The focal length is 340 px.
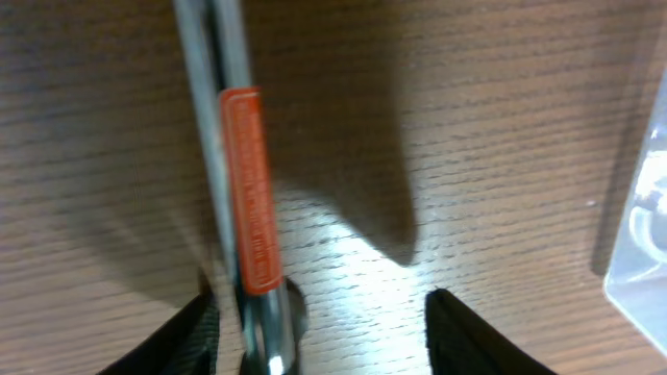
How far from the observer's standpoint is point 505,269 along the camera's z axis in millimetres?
114

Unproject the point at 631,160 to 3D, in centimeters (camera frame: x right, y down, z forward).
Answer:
(8.8, -0.8, 10.0)

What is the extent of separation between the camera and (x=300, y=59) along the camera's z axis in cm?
7.4

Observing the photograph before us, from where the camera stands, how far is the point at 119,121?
2.90 inches

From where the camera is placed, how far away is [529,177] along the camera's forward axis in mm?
98

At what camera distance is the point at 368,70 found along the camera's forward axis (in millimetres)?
77

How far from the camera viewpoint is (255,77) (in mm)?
74

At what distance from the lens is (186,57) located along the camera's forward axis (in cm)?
7.0

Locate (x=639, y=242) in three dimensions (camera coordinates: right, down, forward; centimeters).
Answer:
(10.5, 1.9, 11.6)

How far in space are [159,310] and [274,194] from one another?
0.168 ft

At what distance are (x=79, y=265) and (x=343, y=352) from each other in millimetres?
86

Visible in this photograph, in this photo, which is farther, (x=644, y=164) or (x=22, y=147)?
(x=644, y=164)

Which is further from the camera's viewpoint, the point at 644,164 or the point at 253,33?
the point at 644,164

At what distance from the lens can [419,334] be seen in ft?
0.261

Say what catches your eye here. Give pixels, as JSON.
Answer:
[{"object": "orange label", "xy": [250, 188]}]

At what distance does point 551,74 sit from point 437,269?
0.209 feet

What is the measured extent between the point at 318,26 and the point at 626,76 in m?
0.082
